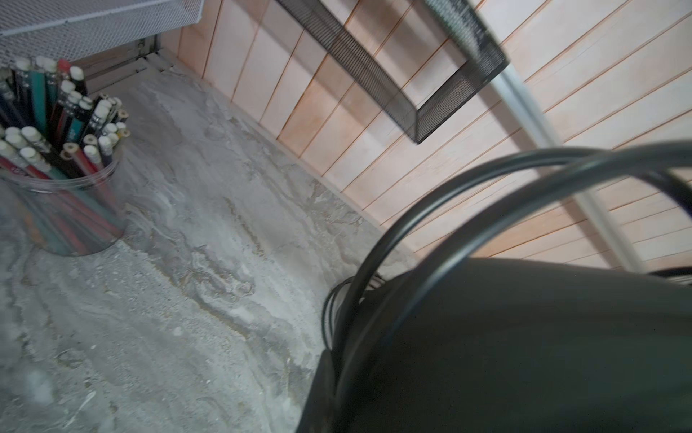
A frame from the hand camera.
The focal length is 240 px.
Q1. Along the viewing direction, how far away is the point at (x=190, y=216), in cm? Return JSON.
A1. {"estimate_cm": 37.5}

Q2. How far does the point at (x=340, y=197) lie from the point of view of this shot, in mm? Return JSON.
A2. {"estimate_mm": 616}

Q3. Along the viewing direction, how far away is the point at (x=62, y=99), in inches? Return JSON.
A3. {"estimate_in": 7.4}

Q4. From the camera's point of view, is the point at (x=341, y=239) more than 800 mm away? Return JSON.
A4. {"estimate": false}

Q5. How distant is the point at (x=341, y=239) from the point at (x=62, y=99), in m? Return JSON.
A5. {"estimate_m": 0.438}

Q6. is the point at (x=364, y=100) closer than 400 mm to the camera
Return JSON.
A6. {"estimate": false}

